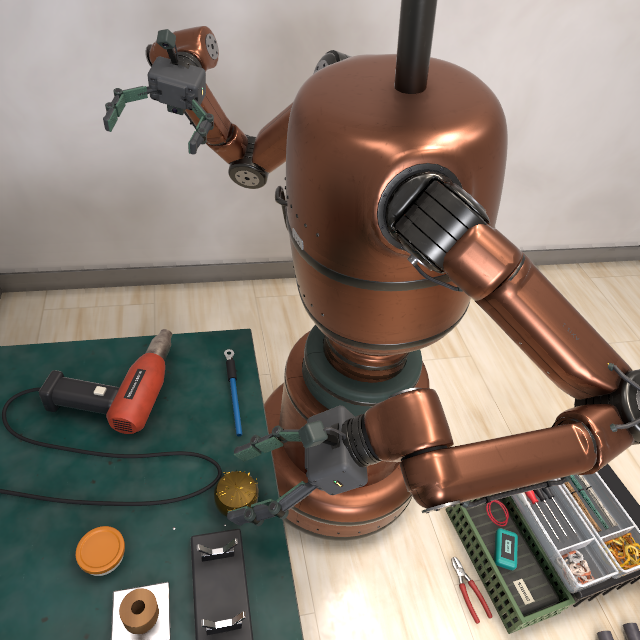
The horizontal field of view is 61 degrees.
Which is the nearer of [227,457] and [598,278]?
[227,457]

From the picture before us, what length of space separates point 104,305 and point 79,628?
1581 millimetres

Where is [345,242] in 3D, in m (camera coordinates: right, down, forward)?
(0.041, -0.124, 0.871)

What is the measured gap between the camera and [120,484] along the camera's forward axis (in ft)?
2.642

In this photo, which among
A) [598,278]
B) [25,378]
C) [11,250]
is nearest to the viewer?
[25,378]

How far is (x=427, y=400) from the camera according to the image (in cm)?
64.6

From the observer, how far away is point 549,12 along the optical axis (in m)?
1.748

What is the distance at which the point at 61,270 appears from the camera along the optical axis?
81.52 inches

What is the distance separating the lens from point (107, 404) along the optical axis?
2.778 feet

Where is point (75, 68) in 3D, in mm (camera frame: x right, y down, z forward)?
(-710, -731, 1576)

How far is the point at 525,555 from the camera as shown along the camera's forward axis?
5.021ft

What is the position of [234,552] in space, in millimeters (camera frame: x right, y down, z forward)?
(-117, 319, 745)

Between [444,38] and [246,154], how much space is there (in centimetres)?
85.7

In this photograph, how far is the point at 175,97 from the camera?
101.0 cm

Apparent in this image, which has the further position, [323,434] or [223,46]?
[223,46]

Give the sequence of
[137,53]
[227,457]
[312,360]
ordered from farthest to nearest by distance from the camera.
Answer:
1. [137,53]
2. [312,360]
3. [227,457]

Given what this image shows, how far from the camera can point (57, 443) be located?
83.9cm

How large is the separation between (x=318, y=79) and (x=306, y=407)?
0.735m

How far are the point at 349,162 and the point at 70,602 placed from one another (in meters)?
0.697

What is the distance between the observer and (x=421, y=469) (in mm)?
621

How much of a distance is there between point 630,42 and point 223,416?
1938 millimetres

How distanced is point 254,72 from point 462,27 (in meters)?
0.677

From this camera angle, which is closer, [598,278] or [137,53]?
[137,53]
